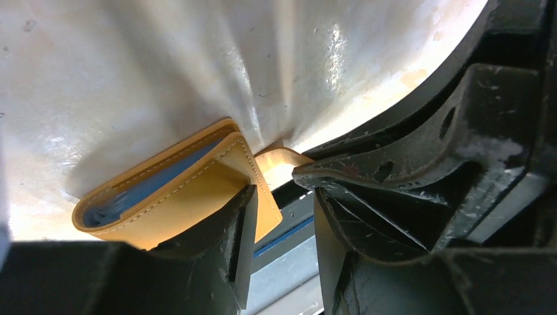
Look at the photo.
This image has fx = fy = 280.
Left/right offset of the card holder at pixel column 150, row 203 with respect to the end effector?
5.5 cm to the left
